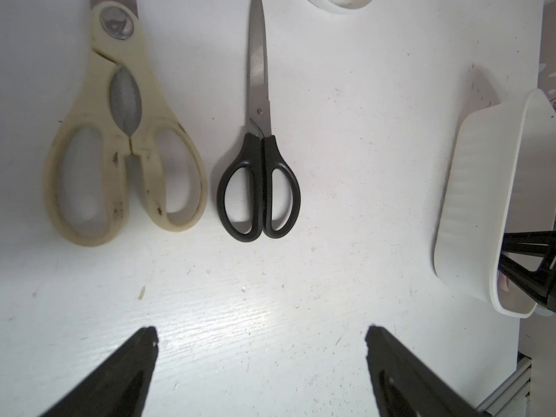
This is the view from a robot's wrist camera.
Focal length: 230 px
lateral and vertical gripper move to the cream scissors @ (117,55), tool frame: 78 mm to the left; 98 mm up
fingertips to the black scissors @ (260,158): 2 mm to the left; 39 mm up; 103 mm forward
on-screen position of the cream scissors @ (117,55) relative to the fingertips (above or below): above
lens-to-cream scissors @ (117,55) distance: 126 mm
